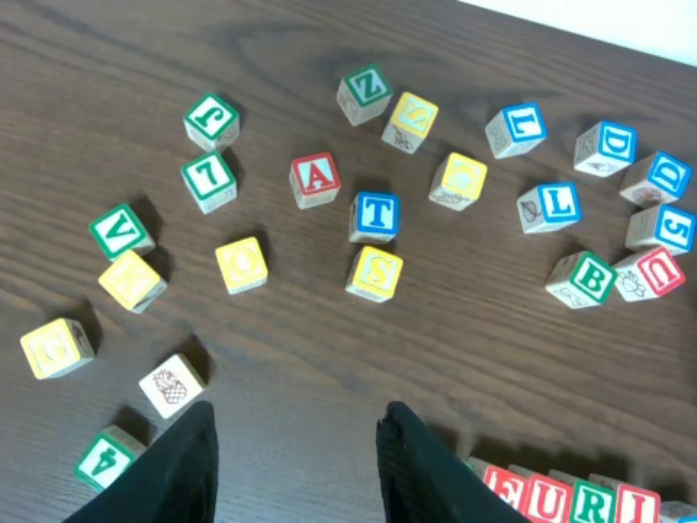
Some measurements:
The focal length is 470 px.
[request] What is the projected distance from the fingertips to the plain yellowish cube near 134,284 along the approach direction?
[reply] 20.4 cm.
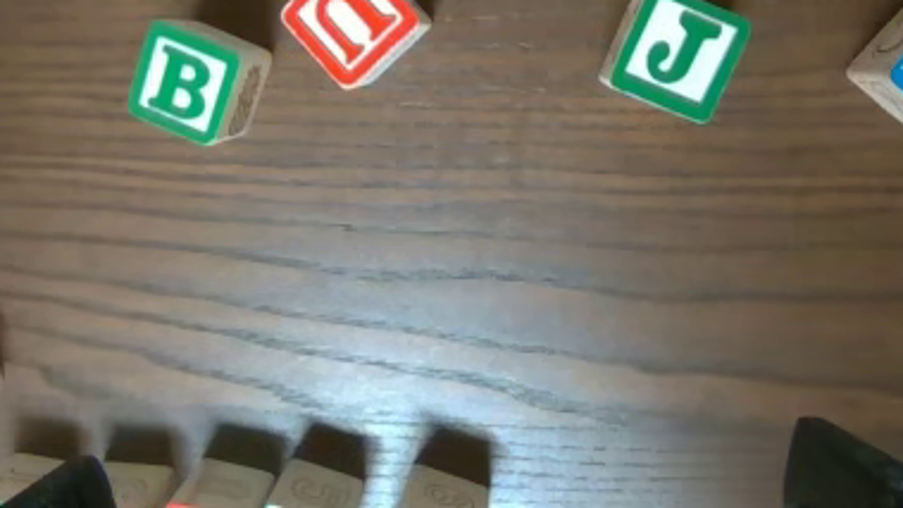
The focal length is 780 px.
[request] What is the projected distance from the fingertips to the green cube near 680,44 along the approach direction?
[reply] 13.9 cm.
